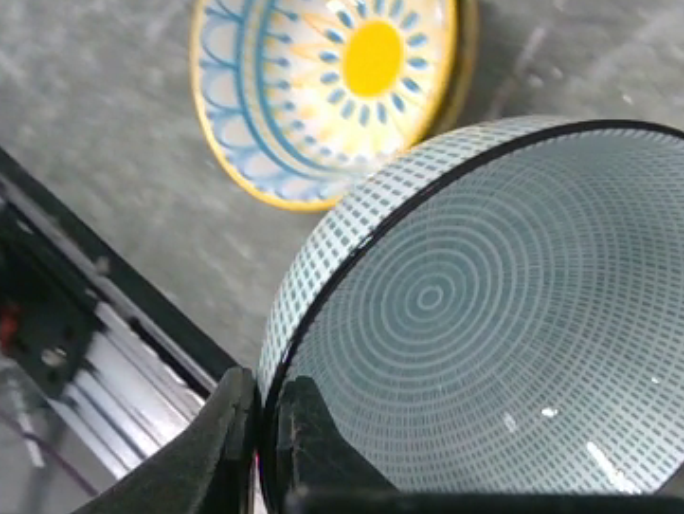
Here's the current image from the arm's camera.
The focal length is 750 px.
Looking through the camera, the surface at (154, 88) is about 41.3 cm away.
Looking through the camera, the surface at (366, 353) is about 16.6 cm away.
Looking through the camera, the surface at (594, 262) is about 17.0 cm away.
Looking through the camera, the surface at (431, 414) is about 18.0 cm away.
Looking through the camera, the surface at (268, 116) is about 32.5 cm away.
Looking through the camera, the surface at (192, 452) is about 9.7 cm away.
